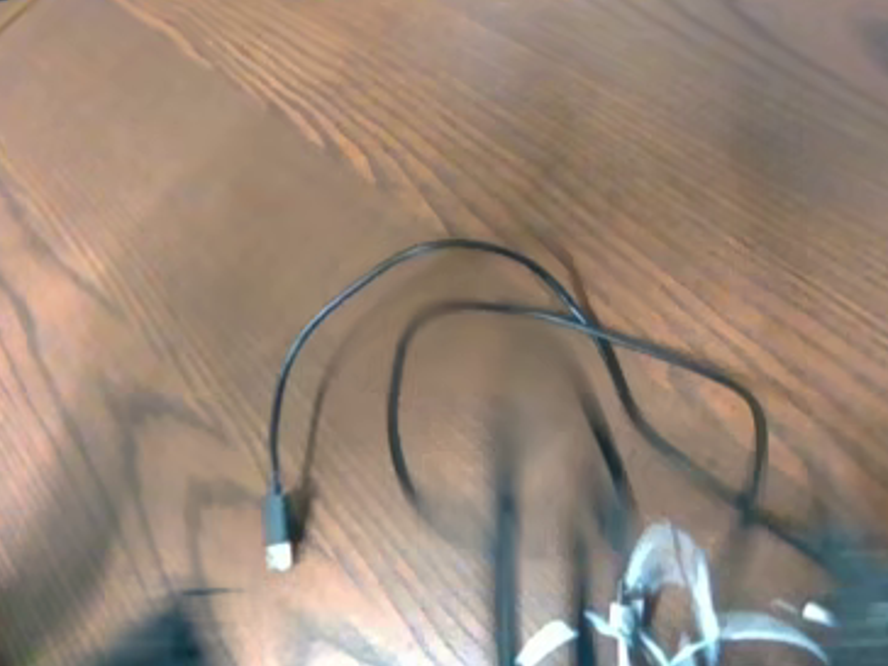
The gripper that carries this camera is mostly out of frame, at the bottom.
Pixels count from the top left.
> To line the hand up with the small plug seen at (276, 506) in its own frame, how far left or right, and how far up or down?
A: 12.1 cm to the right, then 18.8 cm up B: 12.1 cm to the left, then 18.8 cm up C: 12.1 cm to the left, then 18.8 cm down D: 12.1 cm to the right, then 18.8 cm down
C
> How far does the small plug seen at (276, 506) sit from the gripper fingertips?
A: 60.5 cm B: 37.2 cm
B
